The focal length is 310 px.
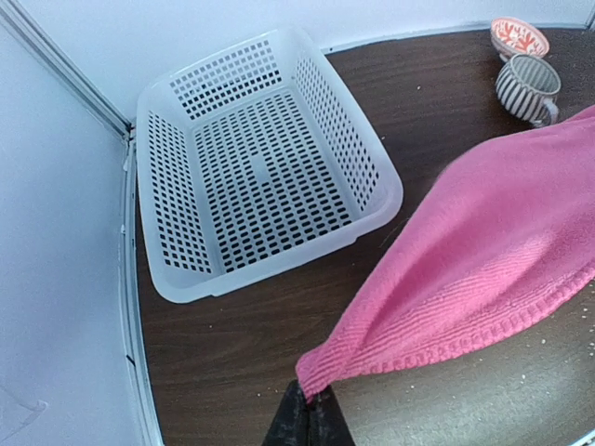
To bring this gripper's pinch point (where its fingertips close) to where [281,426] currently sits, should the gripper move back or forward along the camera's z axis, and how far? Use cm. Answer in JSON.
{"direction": "back", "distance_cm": 2.7}

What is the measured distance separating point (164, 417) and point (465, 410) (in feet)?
1.246

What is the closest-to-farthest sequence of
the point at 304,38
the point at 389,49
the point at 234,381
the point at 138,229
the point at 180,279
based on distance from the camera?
the point at 180,279, the point at 234,381, the point at 304,38, the point at 138,229, the point at 389,49

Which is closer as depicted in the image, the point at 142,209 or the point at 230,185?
the point at 142,209

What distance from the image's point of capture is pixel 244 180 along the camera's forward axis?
16.79 inches

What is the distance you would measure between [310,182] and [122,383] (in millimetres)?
404

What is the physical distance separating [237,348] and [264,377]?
4.8 centimetres

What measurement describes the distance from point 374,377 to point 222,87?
1.510 ft

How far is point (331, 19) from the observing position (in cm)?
46.0

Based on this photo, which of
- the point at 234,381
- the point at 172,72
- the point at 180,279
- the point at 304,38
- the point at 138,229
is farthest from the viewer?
the point at 138,229

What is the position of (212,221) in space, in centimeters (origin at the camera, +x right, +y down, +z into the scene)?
(-12.7, -1.5, 41.4)

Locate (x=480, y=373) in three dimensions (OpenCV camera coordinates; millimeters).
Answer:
(203, 163, 299)

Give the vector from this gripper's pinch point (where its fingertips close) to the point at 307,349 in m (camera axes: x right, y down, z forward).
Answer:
(0.001, 0.083, 0.252)

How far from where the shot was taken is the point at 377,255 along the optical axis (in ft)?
1.205

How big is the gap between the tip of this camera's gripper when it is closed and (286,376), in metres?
0.271

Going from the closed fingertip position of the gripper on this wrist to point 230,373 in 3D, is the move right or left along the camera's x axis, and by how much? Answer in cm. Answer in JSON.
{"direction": "left", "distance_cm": 9.3}

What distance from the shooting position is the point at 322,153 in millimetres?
418

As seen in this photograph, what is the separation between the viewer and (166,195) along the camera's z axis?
36.4 centimetres

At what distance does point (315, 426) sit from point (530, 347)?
362mm

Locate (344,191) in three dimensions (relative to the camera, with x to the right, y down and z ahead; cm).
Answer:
(4.9, -5.1, 39.0)

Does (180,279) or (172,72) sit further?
(172,72)

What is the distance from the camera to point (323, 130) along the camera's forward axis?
41.3cm

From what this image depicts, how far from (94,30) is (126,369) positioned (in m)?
0.541

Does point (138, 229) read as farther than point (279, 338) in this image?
Yes

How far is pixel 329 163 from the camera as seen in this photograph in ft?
1.342

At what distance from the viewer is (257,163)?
43.2cm

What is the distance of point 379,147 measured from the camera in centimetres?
29.4
